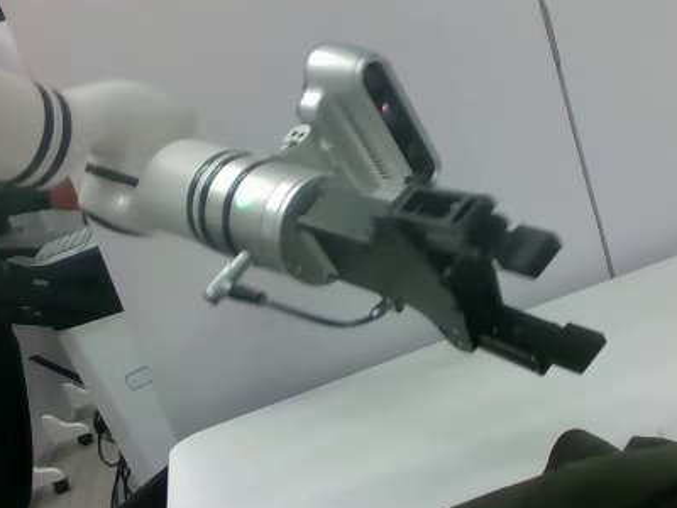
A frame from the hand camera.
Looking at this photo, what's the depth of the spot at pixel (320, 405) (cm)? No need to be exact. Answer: Looks like 80 cm.
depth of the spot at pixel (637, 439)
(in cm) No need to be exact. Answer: 55 cm.
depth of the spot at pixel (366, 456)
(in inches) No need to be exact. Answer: Maybe 26 in.
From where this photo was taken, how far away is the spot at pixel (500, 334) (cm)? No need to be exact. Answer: The camera is 47 cm from the spot at pixel (500, 334).
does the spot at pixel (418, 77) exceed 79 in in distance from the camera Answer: no
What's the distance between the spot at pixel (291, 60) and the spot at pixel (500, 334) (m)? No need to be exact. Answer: 0.43 m
